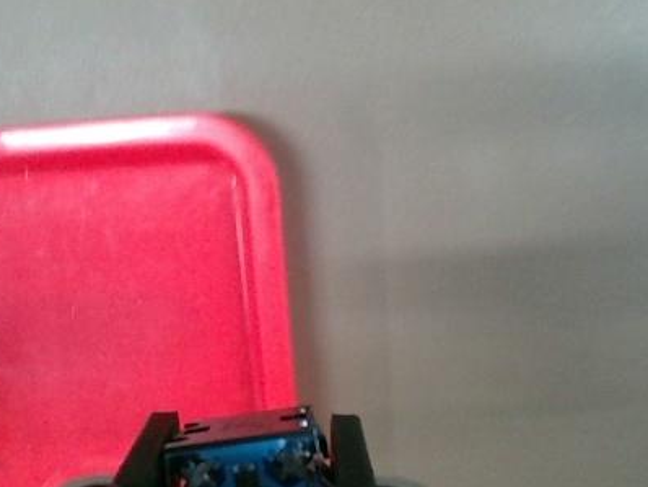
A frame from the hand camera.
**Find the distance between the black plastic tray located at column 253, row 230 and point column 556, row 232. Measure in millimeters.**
not found

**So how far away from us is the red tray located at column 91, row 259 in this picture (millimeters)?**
328 mm

